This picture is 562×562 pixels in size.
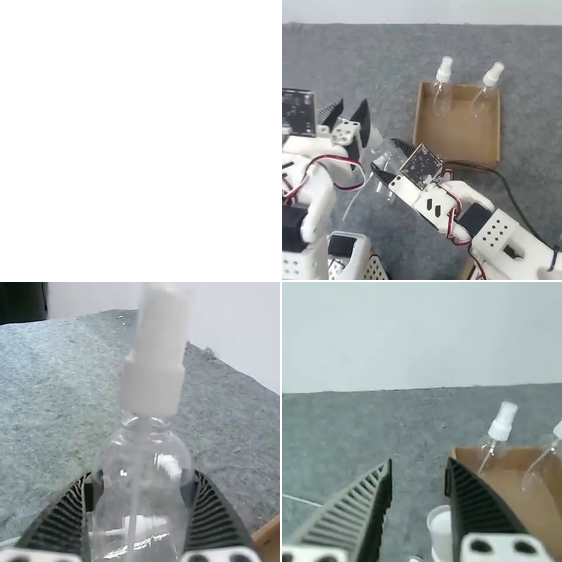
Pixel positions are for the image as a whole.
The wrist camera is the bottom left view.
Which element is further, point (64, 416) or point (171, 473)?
point (64, 416)

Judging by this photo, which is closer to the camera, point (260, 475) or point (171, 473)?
point (171, 473)

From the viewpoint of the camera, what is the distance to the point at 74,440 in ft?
0.999

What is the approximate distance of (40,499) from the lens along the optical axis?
0.823ft

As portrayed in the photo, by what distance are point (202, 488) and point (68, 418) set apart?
24.7 centimetres

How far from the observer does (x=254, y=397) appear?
1.309ft

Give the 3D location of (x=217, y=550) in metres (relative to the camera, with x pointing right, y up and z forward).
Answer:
(0.022, -0.036, 0.074)

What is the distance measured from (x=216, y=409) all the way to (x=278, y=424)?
87 millimetres

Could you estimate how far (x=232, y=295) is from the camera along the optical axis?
43.1 centimetres

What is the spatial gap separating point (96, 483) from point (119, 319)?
49.1 cm

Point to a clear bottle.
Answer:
(137, 516)

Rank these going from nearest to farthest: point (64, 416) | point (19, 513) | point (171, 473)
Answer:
point (171, 473) < point (19, 513) < point (64, 416)

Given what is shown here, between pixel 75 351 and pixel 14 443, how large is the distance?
20.4 centimetres

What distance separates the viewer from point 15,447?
29.0 cm

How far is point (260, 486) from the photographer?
0.282m

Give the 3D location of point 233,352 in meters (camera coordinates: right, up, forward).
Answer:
(0.166, 0.123, 0.461)

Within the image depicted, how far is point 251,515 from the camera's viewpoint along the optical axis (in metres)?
0.256

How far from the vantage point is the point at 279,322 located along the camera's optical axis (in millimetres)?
385
